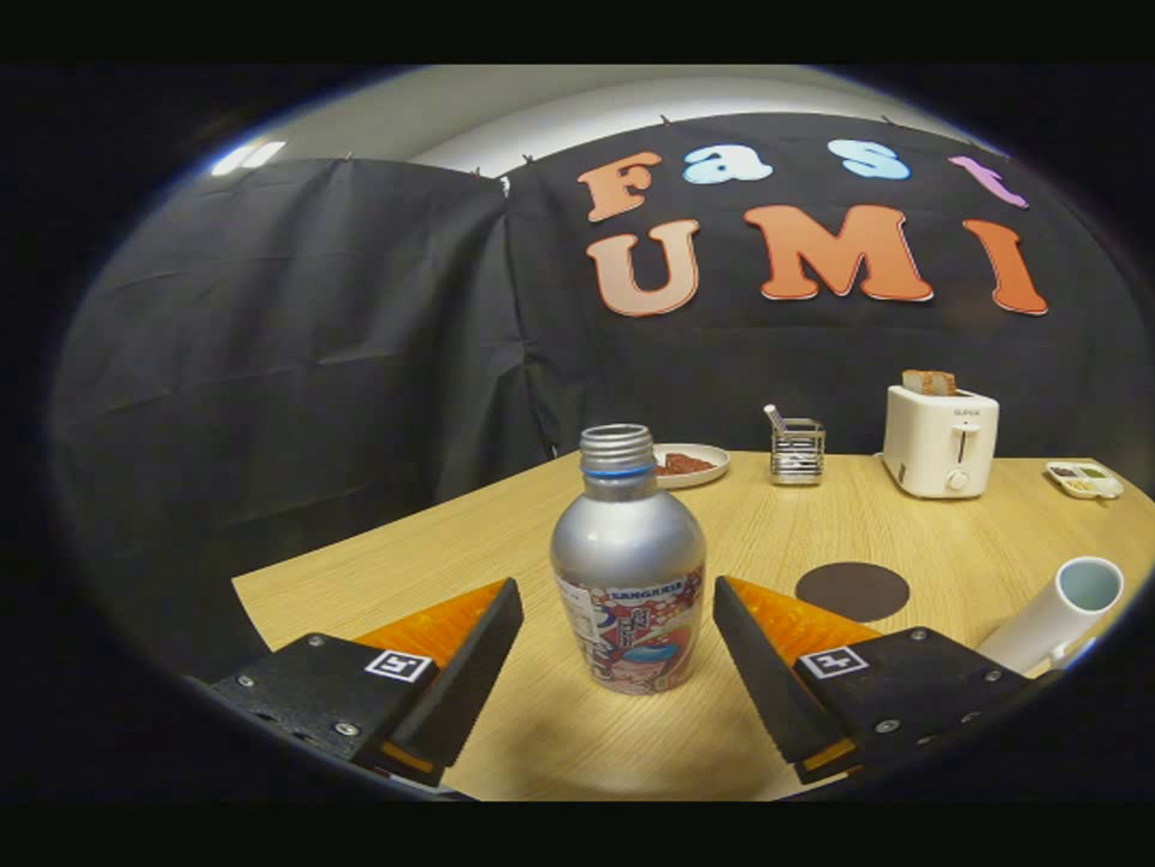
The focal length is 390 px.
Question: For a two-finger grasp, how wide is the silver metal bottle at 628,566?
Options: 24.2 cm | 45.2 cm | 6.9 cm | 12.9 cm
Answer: 6.9 cm

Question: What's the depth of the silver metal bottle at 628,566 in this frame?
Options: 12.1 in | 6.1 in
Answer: 6.1 in

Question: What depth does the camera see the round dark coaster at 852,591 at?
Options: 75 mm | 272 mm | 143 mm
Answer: 272 mm

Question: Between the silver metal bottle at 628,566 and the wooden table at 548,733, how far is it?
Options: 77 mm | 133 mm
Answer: 133 mm

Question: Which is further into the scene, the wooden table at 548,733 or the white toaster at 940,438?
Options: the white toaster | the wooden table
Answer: the white toaster

